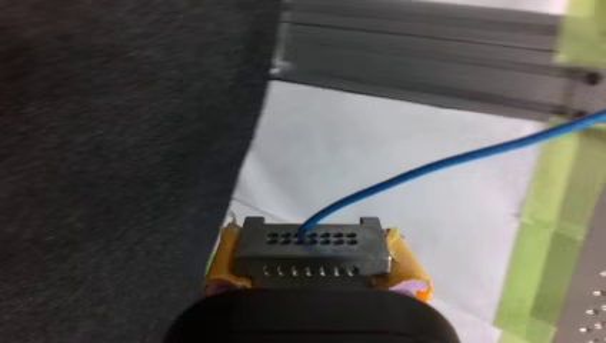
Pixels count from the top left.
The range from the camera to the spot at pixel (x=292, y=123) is 49.1 cm.
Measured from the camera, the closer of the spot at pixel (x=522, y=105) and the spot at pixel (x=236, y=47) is the spot at pixel (x=522, y=105).
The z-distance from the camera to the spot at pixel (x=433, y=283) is 45.5 cm.
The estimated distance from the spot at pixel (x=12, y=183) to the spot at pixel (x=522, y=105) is 41.7 cm.
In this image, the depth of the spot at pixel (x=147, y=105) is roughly 39.9 cm.
